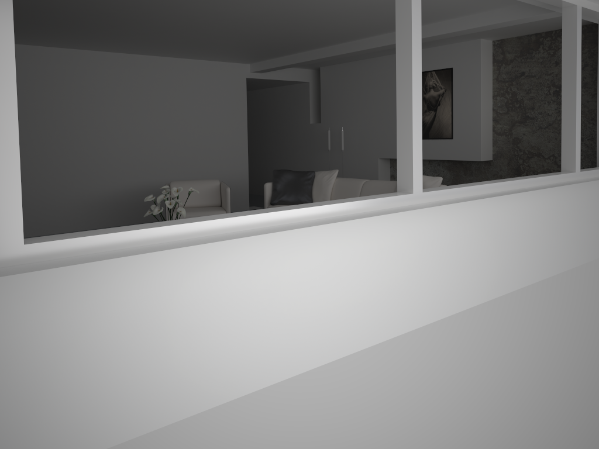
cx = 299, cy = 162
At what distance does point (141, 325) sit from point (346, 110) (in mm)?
7082

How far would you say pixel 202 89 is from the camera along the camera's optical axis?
325 inches

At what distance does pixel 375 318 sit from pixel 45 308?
1.84 m

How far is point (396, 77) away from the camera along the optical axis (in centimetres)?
281

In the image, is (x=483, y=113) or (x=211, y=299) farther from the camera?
(x=483, y=113)

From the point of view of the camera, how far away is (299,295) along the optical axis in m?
2.69

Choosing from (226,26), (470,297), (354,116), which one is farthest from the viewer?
(354,116)

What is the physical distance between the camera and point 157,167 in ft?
25.7

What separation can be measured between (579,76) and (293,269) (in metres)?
2.82

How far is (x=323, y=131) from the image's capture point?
941cm

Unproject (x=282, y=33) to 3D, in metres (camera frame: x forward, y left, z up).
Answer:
(6.25, 0.21, 1.57)

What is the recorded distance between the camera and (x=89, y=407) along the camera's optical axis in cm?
204

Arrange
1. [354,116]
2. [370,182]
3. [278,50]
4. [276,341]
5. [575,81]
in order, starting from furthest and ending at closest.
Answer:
1. [354,116]
2. [278,50]
3. [370,182]
4. [575,81]
5. [276,341]

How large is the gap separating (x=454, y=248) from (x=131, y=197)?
5.37 metres

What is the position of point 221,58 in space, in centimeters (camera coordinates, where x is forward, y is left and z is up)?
(808, 122, 164)

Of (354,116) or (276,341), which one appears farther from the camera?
(354,116)

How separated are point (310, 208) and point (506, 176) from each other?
5.40m

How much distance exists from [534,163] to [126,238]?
6.07m

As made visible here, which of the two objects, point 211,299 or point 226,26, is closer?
point 211,299

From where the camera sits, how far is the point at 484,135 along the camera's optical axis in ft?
22.9

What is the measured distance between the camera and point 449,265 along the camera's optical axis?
3.51 meters

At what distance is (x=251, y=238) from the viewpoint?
8.19 ft

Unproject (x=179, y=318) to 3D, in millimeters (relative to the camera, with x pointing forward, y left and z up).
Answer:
(2268, 529, -688)
